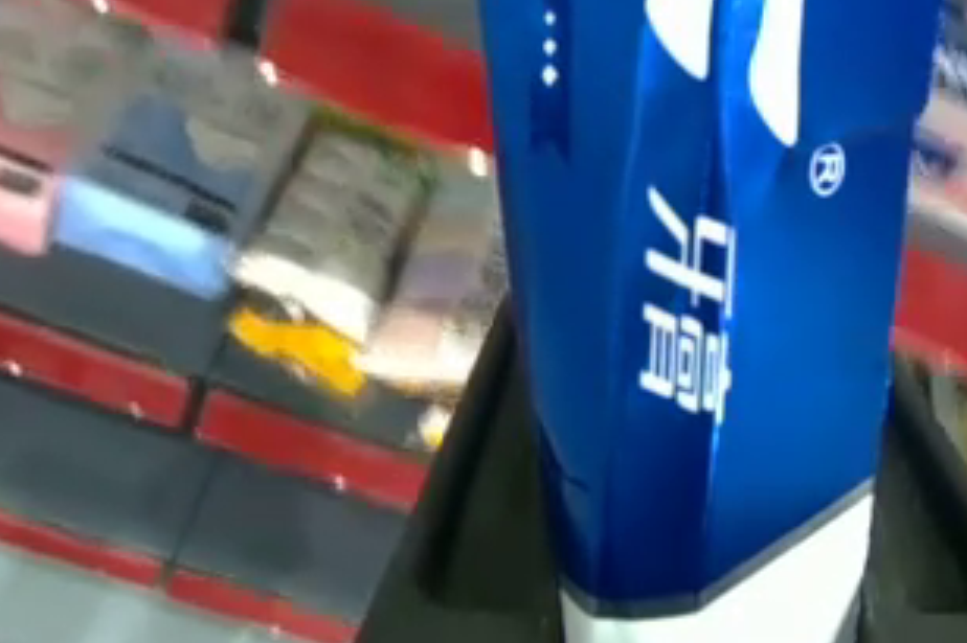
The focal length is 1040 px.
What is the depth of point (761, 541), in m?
0.070
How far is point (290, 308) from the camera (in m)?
0.729
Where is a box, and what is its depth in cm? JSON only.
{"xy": [171, 183], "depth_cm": 70.5}
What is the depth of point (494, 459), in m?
0.092
